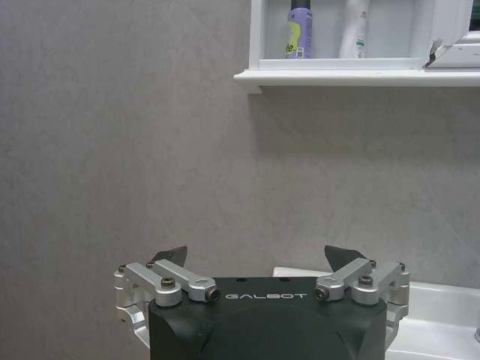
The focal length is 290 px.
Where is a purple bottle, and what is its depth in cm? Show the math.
Position in the image: (301, 16)
Edges: (290, 29), (311, 30)
Apparent span = sqrt((311 - 290)**2 + (30 - 29)**2) = 21 px
True span ~ 3.8 cm
Distance from the camera = focal length * true span / apparent span = 290 * 3.8 / 21 = 52.5 cm
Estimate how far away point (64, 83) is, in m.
0.68
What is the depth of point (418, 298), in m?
0.56
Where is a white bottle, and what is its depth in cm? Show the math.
Position in the image: (352, 49)
Edges: (344, 28), (365, 30)
Apparent span = sqrt((365 - 344)**2 + (30 - 28)**2) = 21 px
True span ~ 3.5 cm
Distance from the camera = focal length * true span / apparent span = 290 * 3.5 / 21 = 48.3 cm
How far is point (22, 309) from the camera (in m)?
0.80
